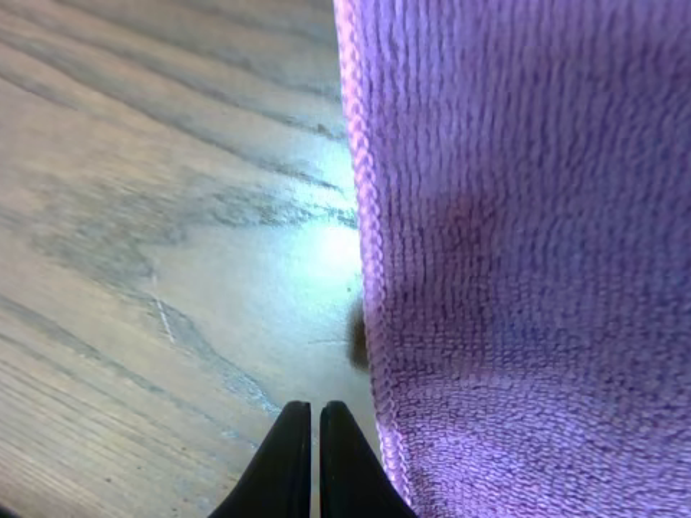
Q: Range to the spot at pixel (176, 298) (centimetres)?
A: It's roughly 12.0 cm from the lens.
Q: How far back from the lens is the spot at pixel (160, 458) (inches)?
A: That's 6.0 in.
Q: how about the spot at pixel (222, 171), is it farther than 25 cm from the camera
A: No.
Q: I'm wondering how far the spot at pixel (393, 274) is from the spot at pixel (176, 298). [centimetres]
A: About 6.2 cm apart.
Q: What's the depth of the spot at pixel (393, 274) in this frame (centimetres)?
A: Around 9.0 cm.
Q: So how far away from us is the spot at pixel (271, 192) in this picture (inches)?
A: The depth is 3.9 in.
